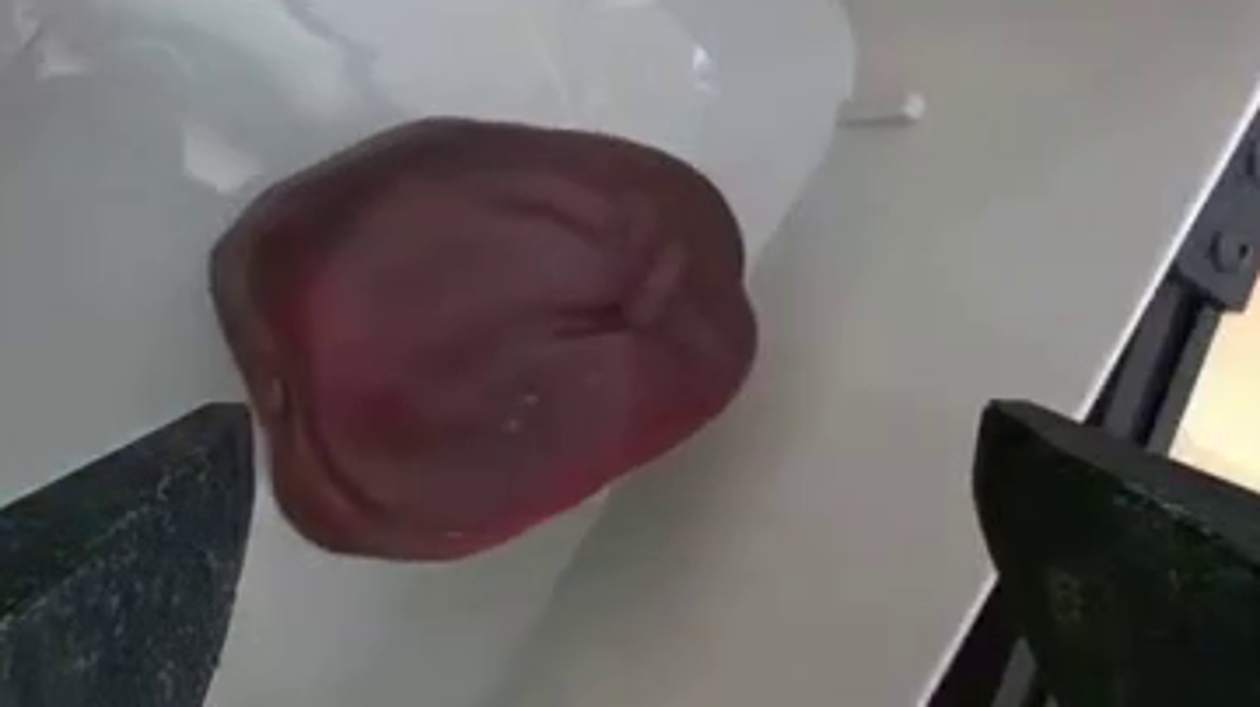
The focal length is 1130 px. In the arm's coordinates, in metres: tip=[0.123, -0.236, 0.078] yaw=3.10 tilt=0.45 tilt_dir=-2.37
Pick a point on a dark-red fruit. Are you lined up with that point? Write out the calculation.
Dark-red fruit: at (481, 334)
Going straight down, the gripper lands at: (514, 400)
Offset right in the image ≈ -0.004 m
Offset up in the image ≈ 0.008 m
Image right, in the arm's axes = (cos(yaw), sin(yaw)) = (cos(3.10), sin(3.10)) = (-0.999, 0.042)
Image up, in the arm's axes = (-sin(yaw), cos(yaw)) = (-0.042, -0.999)
Move = offset right × image right + offset up × image up = -0.004 × (-0.999, 0.042) + 0.008 × (-0.042, -0.999) = (0.004, -0.008) m
Target = tip + move = (0.123, -0.236) + (0.004, -0.008) = (0.127, -0.244) m
Length of the move = √(0.004² + (-0.008)²) = 0.009 m
Lined up (within 0.02 m)? 0.009 < 0.02, so yes
